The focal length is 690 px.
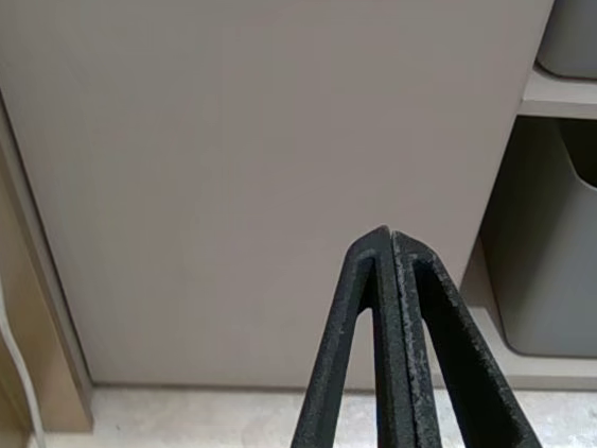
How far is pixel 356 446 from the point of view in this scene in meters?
0.831

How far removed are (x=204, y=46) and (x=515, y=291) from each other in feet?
1.666

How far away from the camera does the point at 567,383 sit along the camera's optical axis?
87.5cm

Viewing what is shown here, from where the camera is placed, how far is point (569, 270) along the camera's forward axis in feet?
2.420

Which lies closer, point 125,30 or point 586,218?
point 125,30

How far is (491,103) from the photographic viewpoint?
55.2 centimetres

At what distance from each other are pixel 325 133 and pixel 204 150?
10.2cm

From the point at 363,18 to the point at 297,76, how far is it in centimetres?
6.7

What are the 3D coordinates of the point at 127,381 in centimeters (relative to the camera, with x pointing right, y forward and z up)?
(-20.9, 84.4, -19.4)

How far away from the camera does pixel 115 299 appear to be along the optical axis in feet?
2.385

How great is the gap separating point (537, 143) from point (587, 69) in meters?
0.188

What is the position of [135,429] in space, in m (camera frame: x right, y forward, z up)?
(-0.198, 0.828, -0.249)

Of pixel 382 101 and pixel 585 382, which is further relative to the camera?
pixel 585 382

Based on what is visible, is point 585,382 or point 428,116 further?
point 585,382

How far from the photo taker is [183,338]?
0.777 m

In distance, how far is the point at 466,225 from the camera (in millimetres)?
646

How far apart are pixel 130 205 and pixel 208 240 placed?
0.079 metres

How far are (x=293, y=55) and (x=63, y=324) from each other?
0.380m

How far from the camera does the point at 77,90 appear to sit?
0.547 metres

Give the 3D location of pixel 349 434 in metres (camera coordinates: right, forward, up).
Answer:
(0.063, 0.842, -0.263)

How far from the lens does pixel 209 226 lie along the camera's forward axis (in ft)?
2.139
